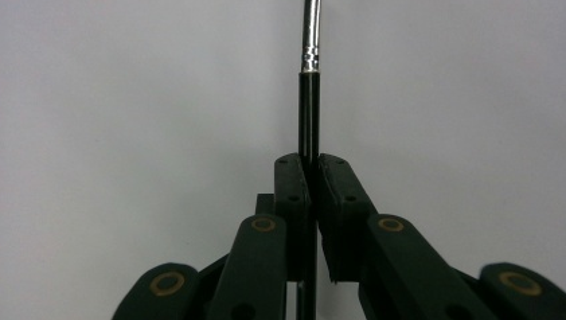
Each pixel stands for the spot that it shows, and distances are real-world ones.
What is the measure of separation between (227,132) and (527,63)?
0.440 feet

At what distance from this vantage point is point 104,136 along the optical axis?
0.134 metres

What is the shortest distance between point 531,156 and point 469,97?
3.6cm

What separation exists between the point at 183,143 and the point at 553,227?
16.5 cm

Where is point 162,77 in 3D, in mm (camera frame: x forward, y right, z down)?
(133, -55, -38)

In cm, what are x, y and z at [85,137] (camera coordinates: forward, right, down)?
(13.4, -9.2, -1.0)

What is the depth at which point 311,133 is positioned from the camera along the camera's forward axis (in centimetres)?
9.3

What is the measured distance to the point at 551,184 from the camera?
0.124 meters

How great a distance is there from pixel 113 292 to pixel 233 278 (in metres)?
0.109

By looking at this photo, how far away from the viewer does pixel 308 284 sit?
91mm

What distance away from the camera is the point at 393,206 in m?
0.127

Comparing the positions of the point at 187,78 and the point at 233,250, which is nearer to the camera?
the point at 233,250

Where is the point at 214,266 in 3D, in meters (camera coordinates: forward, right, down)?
(0.068, -0.016, 0.025)

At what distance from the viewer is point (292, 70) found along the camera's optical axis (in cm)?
13.1

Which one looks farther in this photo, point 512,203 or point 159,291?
point 512,203

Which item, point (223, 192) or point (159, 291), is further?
point (223, 192)

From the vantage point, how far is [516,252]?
124 millimetres

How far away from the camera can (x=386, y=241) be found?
65 millimetres

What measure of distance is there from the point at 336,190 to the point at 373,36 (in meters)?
0.083

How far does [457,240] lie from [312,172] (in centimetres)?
7.8

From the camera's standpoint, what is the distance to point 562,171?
0.407 ft
